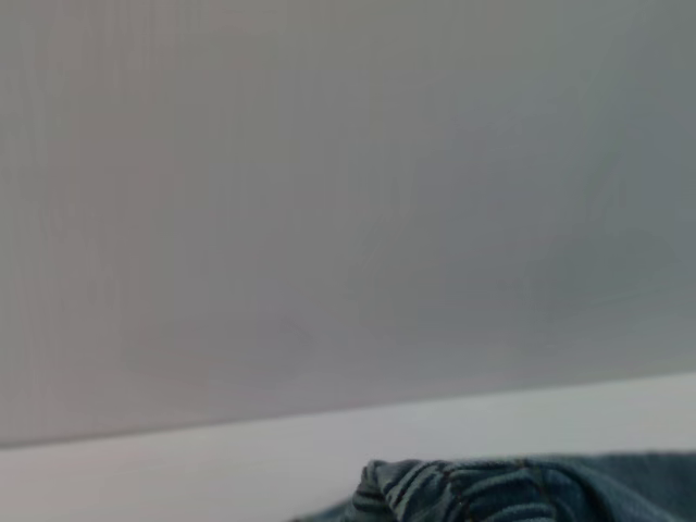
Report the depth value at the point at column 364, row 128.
Roughly 31.1 cm
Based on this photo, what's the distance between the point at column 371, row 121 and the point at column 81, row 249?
Roughly 16.4 cm
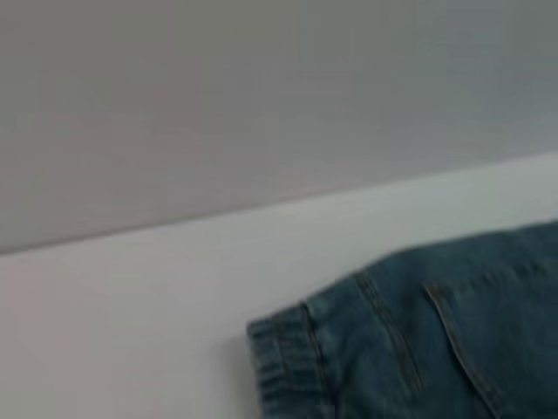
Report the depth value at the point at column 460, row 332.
Roughly 39.7 cm
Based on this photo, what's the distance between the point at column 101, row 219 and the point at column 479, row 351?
Roughly 33.7 cm
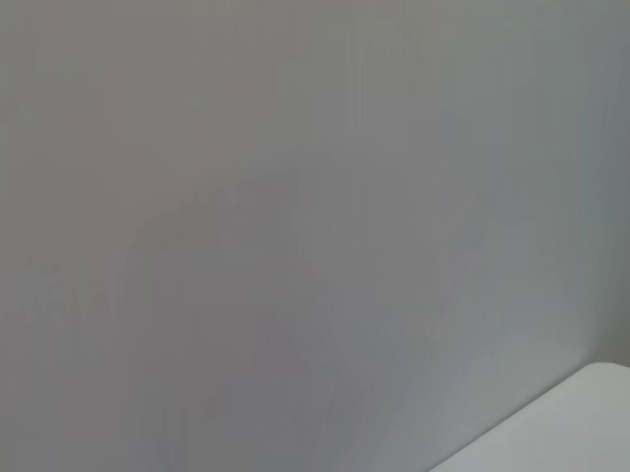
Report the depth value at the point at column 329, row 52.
Roughly 38.8 cm
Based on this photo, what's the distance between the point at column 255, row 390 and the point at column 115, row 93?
Roughly 21.7 cm
